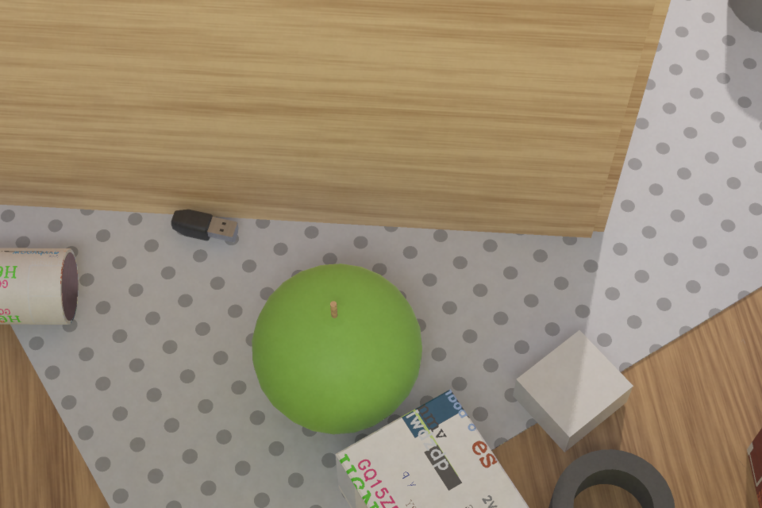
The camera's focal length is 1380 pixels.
How much distance separates the camera from the plug near [203, 225]?
A) 4777 millimeters
B) 2413 millimeters
C) 616 millimeters
D) 1219 millimeters
C

Tell me the distance from the viewpoint to the block near [571, 390].
A) 570 millimeters
B) 2381 millimeters
C) 1165 millimeters
A

Please determine how far apart the block near [571, 390] and the point at [278, 421] are.
A) 124 millimeters
B) 216 millimeters
A

At what distance from the camera does the point at [396, 388] appear?
A) 120 millimeters
B) 255 millimeters
C) 56 millimeters
D) 545 millimeters
D

is the camera less than 300 millimeters away from the point at [202, 479]
A) No
B) Yes
A

The point at [278, 421] — depth?
A) 376 millimeters
B) 1409 millimeters
C) 584 millimeters
D) 908 millimeters
C

